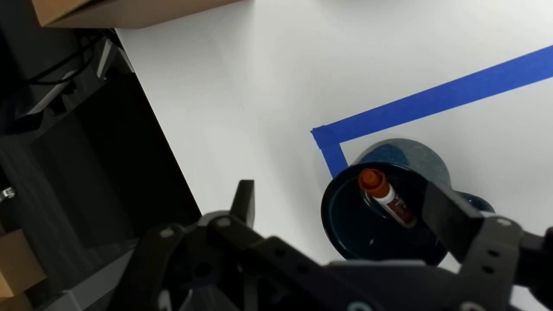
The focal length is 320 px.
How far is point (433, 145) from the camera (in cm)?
29.9
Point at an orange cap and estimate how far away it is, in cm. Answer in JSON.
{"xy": [373, 182], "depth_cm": 22.7}
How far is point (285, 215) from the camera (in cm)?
41.2
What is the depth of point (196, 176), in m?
0.474
